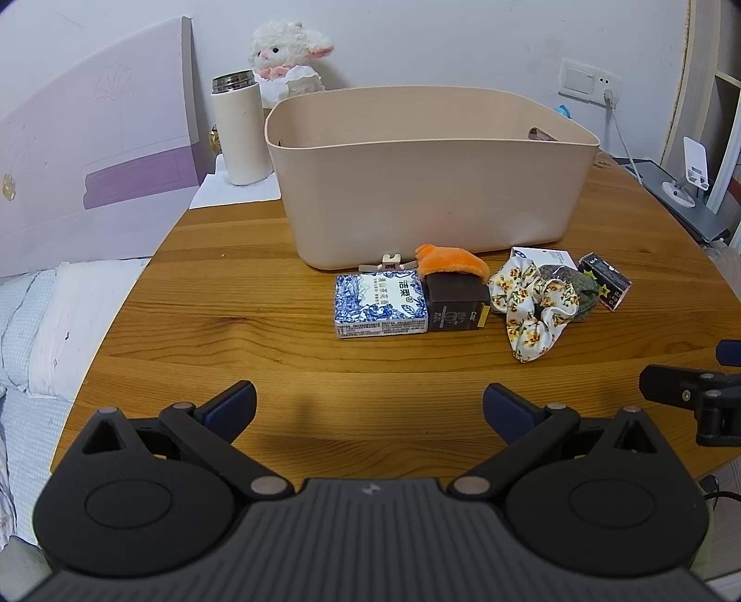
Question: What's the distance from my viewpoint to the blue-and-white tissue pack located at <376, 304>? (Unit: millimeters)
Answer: Approx. 242 mm.

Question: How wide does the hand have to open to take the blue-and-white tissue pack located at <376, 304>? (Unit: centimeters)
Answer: Approx. 6.3 cm.

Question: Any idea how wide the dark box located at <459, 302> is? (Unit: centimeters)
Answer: Approx. 4.5 cm.

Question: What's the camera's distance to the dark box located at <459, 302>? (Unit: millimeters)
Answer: Approx. 232 mm.

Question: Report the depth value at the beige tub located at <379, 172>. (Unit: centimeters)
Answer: Approx. 22.2 cm.

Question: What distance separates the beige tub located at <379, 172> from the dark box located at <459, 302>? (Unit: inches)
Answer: Approx. 4.1 in.

